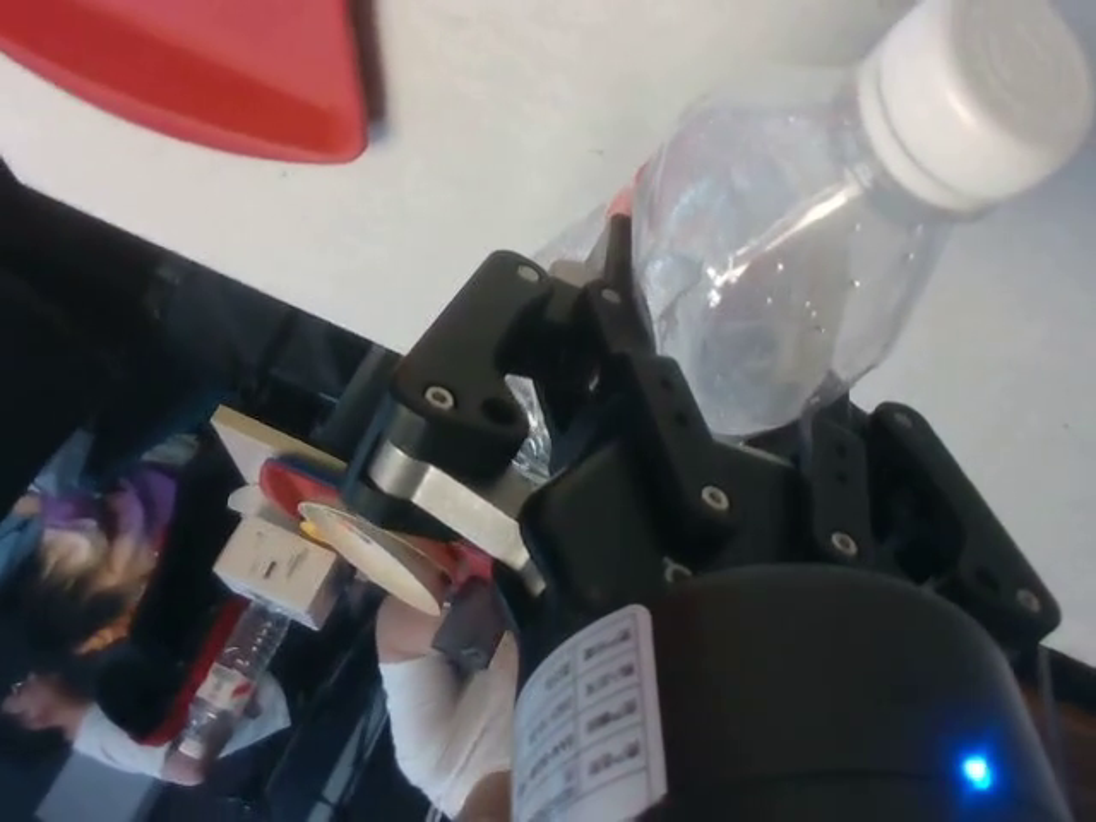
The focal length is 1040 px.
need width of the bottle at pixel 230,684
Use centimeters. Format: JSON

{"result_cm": 7}

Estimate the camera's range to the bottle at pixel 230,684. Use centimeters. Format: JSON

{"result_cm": 144}

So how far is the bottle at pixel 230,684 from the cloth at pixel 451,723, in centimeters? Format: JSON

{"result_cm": 53}

